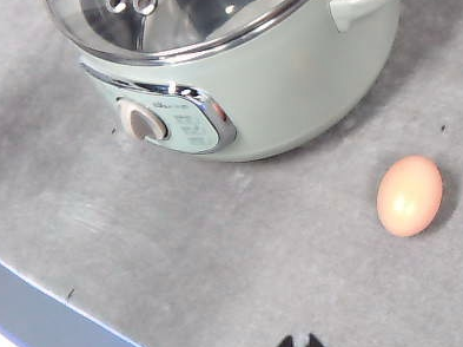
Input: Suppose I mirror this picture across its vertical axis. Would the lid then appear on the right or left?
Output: right
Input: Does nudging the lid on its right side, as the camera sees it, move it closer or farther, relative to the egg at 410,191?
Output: farther
